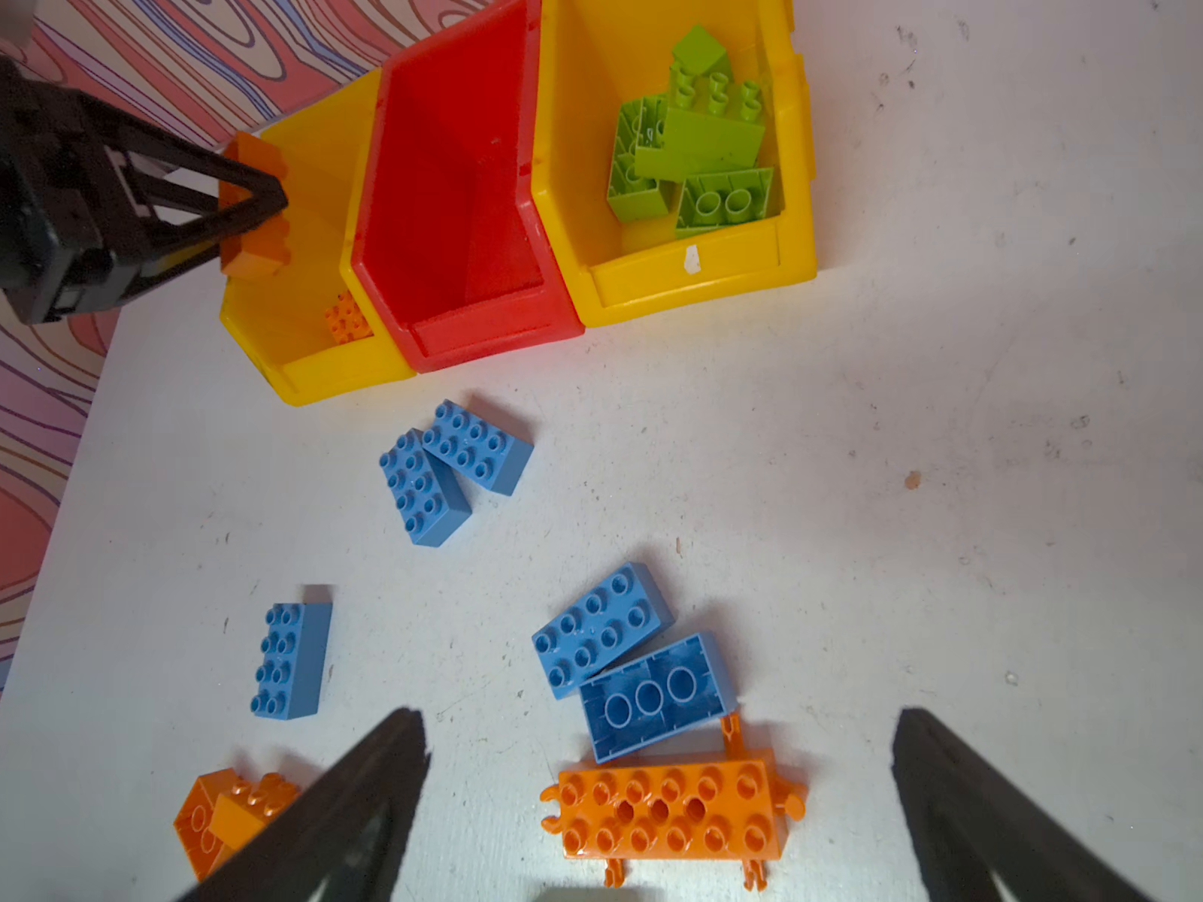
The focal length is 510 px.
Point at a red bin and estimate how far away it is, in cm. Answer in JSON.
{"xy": [453, 264], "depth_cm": 34.3}
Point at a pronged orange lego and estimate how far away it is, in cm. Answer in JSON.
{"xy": [698, 812], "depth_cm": 20.7}
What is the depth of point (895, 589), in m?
0.21
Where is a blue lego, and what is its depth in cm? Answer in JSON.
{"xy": [623, 612], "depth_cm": 23.7}
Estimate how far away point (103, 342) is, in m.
0.59
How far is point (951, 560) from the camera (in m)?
0.21
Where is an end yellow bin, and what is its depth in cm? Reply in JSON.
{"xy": [633, 273], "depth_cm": 25.3}
